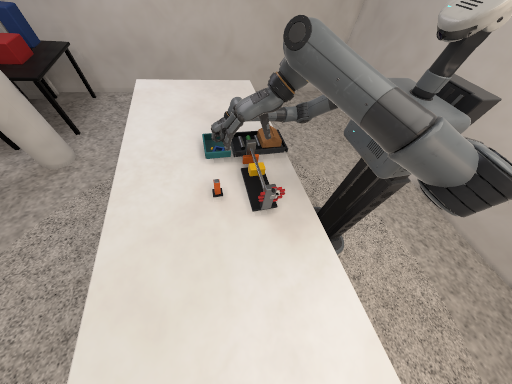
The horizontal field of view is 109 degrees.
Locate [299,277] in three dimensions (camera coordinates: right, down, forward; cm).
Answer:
(17.3, 34.1, 72.5)

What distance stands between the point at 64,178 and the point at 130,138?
127.2 centimetres

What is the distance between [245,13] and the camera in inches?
91.43

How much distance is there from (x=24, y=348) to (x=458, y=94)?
2.35 meters

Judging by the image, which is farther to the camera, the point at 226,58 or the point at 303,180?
the point at 226,58

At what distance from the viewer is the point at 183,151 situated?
105.5 centimetres

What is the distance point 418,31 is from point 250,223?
2.85 m

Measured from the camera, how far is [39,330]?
3.597ft

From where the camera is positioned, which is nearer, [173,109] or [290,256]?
[290,256]

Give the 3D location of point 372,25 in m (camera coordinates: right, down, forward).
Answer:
(1.580, -2.258, 2.466)

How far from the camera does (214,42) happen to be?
2478 mm

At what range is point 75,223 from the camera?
4.887 ft

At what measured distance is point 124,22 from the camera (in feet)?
6.96

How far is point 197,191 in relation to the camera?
2.972ft

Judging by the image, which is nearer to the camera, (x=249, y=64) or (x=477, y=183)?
(x=477, y=183)

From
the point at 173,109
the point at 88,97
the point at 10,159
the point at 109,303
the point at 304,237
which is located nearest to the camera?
the point at 109,303

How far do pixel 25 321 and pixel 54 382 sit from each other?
0.42m

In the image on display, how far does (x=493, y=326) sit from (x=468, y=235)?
0.79 meters

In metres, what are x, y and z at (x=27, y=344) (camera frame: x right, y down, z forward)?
(-1.327, 0.886, 1.056)

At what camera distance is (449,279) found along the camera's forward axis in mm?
1584

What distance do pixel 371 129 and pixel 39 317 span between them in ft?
6.41

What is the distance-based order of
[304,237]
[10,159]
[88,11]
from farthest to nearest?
1. [88,11]
2. [10,159]
3. [304,237]

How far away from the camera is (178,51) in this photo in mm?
2458
